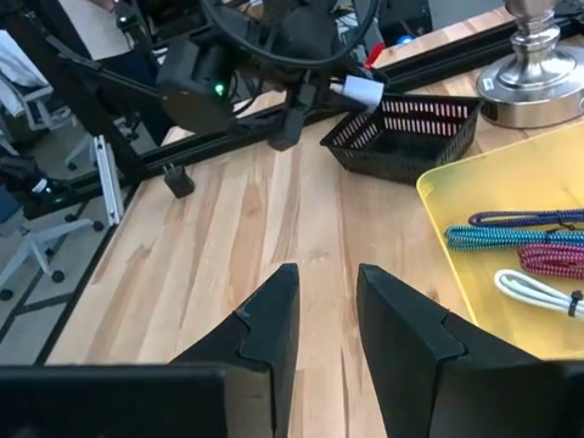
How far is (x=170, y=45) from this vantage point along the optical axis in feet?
1.119

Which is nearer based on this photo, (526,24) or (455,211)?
(455,211)

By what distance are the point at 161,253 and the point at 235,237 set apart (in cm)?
11.8

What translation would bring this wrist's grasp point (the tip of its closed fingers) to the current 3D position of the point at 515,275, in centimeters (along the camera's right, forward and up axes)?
(16.1, 19.2, -2.5)

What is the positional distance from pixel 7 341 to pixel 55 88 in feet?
7.788

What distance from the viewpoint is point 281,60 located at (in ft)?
1.181

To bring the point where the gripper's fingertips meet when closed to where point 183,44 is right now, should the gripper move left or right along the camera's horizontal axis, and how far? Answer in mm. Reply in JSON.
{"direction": "left", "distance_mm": 106}

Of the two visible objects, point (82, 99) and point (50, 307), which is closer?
point (82, 99)

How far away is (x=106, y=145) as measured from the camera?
0.685m

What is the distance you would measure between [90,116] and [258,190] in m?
0.325

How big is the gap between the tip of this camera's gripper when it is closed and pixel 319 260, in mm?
315

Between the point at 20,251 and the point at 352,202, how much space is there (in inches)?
123.66

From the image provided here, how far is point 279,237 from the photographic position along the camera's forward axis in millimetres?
477

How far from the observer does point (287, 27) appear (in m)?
0.354

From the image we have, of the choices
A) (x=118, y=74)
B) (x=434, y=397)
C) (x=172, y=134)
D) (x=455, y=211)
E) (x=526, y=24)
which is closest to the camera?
(x=434, y=397)

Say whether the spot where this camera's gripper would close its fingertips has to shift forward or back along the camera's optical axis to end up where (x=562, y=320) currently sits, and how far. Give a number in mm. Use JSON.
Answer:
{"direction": "forward", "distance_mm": 171}

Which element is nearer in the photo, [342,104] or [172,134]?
[342,104]

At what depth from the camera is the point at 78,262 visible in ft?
8.824

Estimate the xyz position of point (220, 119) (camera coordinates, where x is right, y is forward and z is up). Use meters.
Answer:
(-0.067, 0.373, 0.093)

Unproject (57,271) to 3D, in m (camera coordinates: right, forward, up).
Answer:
(-1.596, 2.688, -0.361)

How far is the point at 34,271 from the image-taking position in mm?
2836

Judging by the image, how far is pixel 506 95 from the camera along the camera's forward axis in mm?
445

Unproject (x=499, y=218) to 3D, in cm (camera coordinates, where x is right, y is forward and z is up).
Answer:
(18.5, 34.9, 0.1)

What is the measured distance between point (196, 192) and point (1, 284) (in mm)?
2909

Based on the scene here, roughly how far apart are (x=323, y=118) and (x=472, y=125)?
26.9 centimetres

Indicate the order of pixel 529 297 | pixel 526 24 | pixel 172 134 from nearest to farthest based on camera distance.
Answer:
pixel 529 297 → pixel 526 24 → pixel 172 134

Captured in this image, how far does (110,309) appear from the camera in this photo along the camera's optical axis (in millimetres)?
503
